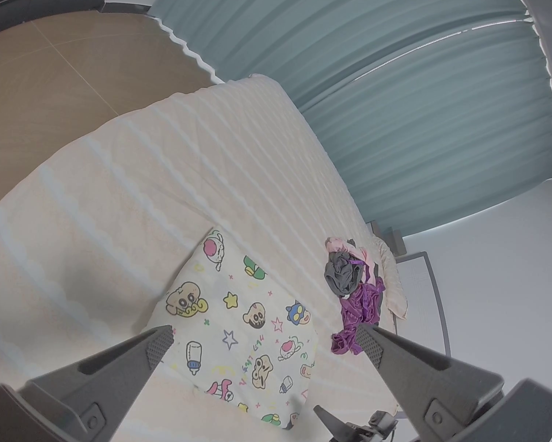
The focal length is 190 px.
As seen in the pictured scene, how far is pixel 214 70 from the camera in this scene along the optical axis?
130.3 centimetres

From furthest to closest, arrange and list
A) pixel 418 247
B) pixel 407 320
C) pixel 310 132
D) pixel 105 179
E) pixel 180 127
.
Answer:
pixel 418 247 > pixel 407 320 > pixel 310 132 > pixel 180 127 > pixel 105 179

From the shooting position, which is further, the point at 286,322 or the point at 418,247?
the point at 418,247

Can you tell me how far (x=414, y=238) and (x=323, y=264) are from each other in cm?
189.2

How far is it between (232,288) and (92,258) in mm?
174

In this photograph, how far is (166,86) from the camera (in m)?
0.880

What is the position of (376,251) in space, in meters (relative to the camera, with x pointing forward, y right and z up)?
(1.494, 0.859, -0.249)

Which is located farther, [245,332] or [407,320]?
[407,320]

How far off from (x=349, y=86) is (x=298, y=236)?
1.302 m

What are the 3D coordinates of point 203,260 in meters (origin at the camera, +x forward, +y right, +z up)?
(0.231, -0.094, -0.050)

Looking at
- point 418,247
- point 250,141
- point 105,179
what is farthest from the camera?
point 418,247

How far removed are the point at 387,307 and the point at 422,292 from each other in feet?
1.628

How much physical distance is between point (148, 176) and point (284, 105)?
0.904m

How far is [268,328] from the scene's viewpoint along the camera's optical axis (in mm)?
262

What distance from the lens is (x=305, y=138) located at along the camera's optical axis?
948mm

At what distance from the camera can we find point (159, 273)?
0.201 m

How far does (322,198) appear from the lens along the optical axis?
801 mm

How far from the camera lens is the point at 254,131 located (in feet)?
1.767

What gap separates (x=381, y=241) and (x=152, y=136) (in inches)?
73.13

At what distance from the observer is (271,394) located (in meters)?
0.216

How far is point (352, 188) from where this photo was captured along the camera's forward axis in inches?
68.94

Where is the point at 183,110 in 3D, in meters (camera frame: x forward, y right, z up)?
(0.340, -0.190, 0.234)

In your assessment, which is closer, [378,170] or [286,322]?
[286,322]
